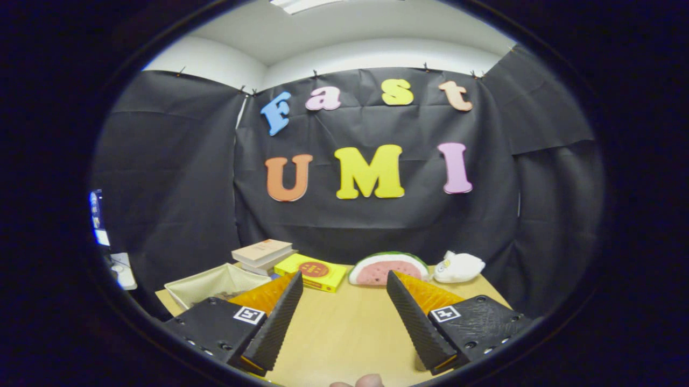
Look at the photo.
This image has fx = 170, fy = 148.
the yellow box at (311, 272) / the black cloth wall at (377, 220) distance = 45.1 centimetres
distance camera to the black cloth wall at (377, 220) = 88.5 centimetres
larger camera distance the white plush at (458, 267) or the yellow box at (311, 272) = The yellow box
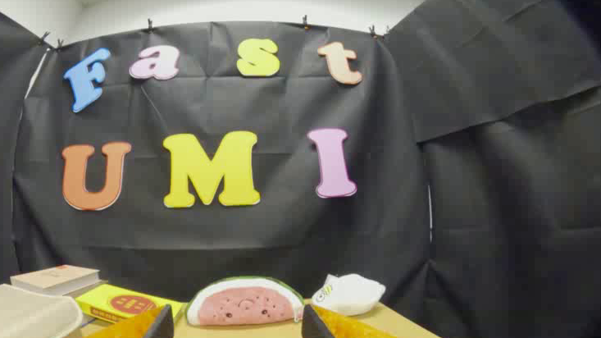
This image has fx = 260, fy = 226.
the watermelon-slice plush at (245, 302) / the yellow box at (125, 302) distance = 32.1 centimetres
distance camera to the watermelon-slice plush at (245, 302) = 55.3 centimetres
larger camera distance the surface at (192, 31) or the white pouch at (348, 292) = The surface at (192, 31)
